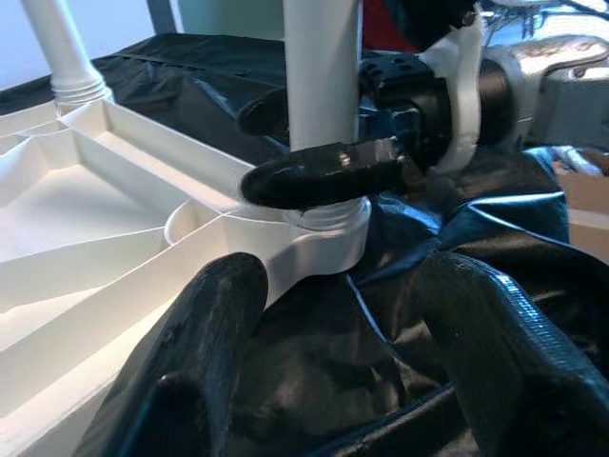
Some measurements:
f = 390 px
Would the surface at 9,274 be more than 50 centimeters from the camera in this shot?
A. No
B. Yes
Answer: A
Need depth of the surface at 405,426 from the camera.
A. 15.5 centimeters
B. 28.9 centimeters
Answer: A
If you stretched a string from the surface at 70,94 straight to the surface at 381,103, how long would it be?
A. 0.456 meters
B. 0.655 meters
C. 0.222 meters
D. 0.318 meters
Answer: D
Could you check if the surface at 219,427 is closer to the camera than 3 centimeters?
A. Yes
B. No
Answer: B
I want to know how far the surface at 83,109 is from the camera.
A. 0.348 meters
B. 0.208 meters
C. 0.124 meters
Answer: A
